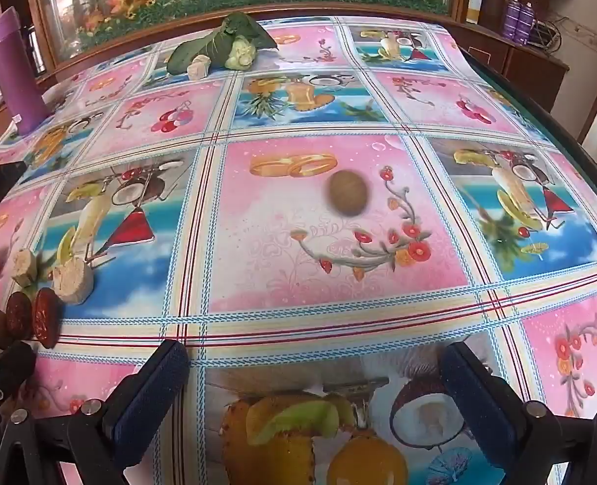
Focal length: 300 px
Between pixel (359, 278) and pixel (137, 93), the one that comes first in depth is pixel (359, 278).
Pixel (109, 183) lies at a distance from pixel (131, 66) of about 12.9 inches.
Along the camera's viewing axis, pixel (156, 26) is 34.9 inches out.
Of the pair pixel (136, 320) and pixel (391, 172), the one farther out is pixel (391, 172).
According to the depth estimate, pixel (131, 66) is 14.5 inches from the camera.
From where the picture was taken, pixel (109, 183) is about 7.4 inches away.
